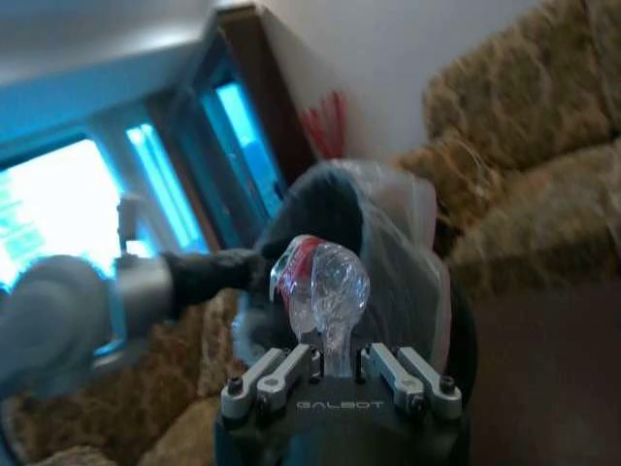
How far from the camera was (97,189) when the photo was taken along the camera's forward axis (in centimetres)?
354.8

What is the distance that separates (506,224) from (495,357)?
65.8 centimetres

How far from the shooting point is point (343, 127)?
2435mm

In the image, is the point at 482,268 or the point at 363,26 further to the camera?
the point at 363,26

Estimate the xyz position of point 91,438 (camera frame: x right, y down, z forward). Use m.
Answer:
(-0.940, 0.635, 1.331)

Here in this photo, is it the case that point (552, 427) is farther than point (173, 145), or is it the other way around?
point (173, 145)

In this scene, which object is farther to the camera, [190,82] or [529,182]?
[190,82]

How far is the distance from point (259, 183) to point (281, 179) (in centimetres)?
36.6

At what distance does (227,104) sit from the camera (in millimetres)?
2853

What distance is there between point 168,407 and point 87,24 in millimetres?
2402

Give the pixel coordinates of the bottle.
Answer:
[324, 285]

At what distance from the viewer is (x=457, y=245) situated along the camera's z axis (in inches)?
50.04

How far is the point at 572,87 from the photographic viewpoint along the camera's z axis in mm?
1291

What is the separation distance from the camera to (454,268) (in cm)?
122.5

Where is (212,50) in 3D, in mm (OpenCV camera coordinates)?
(-839, -1177, 2637)

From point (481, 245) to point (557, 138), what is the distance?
0.576m

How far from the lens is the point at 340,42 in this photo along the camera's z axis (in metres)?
2.294

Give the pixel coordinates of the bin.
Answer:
(388, 244)

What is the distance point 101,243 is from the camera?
3483 mm
